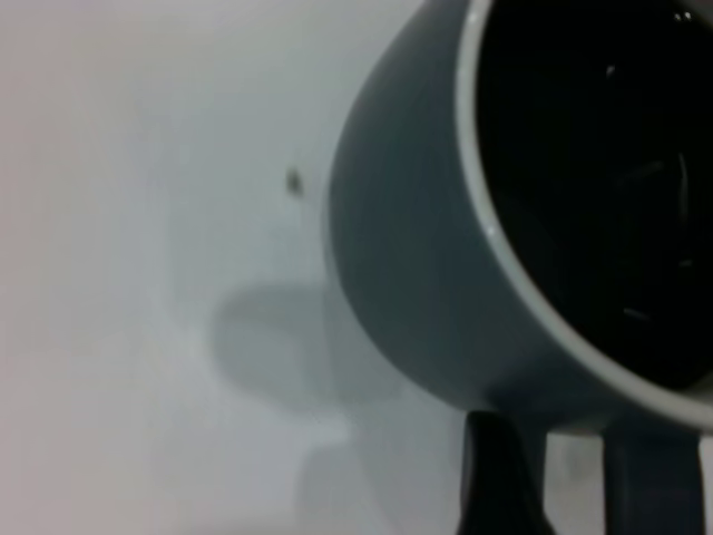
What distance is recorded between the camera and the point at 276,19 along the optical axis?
0.185 metres

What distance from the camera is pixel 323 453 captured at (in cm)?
17.8

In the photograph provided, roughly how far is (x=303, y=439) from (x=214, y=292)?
0.045 m

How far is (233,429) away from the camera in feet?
0.570

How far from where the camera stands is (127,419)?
0.169m

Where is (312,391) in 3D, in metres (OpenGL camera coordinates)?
(-0.010, -0.031, -0.178)

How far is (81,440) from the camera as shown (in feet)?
0.548

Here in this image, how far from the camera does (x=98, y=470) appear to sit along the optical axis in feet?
0.548

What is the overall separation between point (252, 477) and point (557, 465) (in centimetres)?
8.7

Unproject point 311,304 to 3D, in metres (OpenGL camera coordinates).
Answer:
(-0.010, -0.008, -0.180)

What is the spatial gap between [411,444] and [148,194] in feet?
0.312

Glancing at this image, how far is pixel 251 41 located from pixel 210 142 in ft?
0.098

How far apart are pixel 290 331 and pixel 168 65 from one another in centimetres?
7.7

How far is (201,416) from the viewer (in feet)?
0.567

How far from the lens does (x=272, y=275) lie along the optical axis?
17.9 cm

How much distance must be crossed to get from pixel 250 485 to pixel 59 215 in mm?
83

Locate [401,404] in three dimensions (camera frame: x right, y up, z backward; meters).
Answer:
(0.014, -0.035, -0.182)

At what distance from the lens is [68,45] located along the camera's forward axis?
17.4 cm
